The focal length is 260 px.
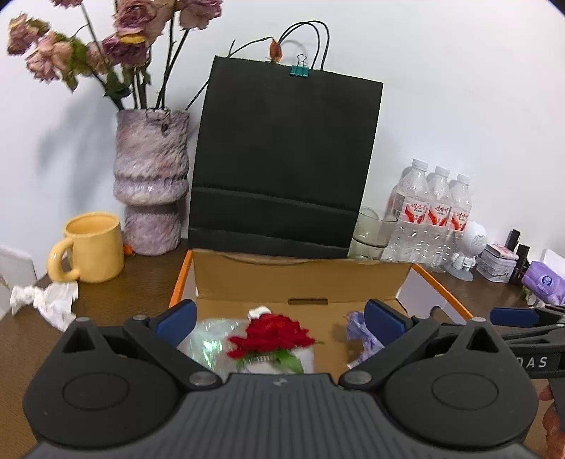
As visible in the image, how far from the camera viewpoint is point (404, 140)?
461mm

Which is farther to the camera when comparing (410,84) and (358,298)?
(410,84)

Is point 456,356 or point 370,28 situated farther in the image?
point 370,28

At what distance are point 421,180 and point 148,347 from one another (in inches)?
20.35

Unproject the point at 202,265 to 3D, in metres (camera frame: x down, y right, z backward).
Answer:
(0.035, -0.097, -0.314)

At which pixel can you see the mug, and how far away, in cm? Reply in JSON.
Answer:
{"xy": [94, 247], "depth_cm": 29.4}

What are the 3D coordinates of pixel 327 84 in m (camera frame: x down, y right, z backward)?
(-0.215, 0.065, -0.327)

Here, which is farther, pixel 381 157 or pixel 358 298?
pixel 381 157

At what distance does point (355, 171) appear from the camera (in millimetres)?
363

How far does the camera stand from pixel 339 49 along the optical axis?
388 mm

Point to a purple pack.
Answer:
(544, 282)

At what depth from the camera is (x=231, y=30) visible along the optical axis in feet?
1.20

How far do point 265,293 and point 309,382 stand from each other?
0.958 feet

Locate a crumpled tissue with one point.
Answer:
(46,299)

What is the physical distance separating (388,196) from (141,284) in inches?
18.90

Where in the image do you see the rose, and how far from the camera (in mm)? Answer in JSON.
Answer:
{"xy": [270, 333], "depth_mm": 173}

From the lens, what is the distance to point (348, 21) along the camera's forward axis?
36.1cm

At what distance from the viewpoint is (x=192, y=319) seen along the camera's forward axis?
0.13 m

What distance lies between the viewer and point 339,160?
0.36 meters

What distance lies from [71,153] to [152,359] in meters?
0.61

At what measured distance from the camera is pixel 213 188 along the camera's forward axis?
0.37 m

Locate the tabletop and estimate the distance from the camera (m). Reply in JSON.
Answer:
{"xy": [116, 296], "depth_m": 0.299}
